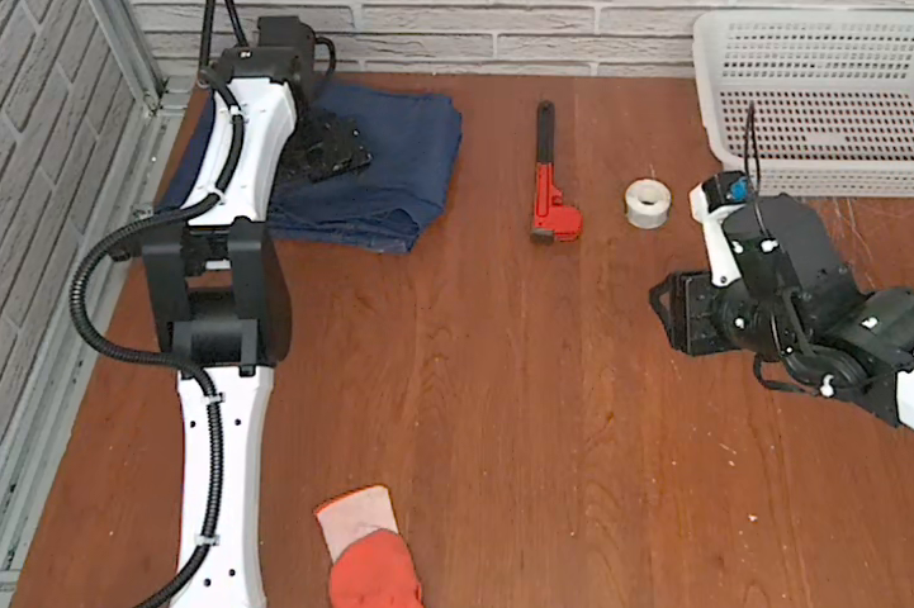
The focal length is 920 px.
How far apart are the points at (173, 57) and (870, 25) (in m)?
0.932
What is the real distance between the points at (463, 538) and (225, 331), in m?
0.317
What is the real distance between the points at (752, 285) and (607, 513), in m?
0.340
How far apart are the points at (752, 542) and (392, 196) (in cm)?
53.3
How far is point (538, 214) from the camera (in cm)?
108.7
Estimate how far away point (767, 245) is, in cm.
63.1
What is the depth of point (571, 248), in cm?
108.4
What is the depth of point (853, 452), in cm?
92.4
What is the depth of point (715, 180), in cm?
76.3
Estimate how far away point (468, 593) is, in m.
0.829
